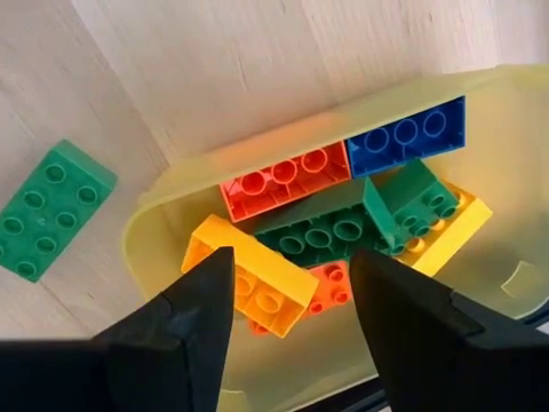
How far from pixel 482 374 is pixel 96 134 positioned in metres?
0.180

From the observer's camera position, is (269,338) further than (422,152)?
Yes

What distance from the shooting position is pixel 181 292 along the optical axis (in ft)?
0.243

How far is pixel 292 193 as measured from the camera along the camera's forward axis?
0.190m

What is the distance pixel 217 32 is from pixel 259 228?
0.318ft

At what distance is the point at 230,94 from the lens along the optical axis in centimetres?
18.6

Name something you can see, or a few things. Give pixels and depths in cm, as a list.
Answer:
- yellow tray (530, 172): 18.3 cm
- green brick (44, 211): 16.5 cm

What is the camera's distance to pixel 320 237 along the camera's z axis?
0.188 meters

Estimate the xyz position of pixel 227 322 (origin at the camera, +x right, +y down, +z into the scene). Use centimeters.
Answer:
(-1.2, 2.8, 9.0)

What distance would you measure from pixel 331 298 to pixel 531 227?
4.33 inches

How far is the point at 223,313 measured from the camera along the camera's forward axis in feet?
0.279

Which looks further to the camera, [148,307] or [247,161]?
[247,161]

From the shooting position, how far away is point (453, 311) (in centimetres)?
6.8

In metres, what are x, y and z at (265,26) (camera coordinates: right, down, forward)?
(-0.004, -0.086, 0.179)

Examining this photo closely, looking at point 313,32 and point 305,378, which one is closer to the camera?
point 313,32

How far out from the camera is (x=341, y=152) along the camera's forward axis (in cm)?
18.5

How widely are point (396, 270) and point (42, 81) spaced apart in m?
0.170

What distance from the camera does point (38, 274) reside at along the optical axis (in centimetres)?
17.4
